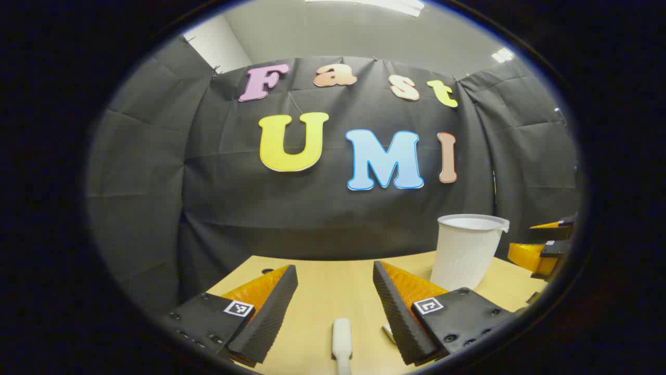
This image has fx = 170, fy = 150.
the spot at [429, 118] to the white ribbed garbage bin near [465, 252] straight line ... 77.7 cm
which farther the spot at [429, 118] vs the white ribbed garbage bin near [465, 252] ... the spot at [429, 118]
distance the spot at [304, 119] to the spot at [256, 134] ... 24.6 cm
depth at the spot at [239, 105] ... 71.5 cm
direct distance the spot at [239, 105]–the spot at [296, 142] ... 46.9 cm
the spot at [256, 134] depth estimate ... 71.0 cm
the spot at [304, 119] camera range ... 71.7 cm
Euclidean distance the spot at [289, 202] to the spot at [229, 174] ... 34.7 cm
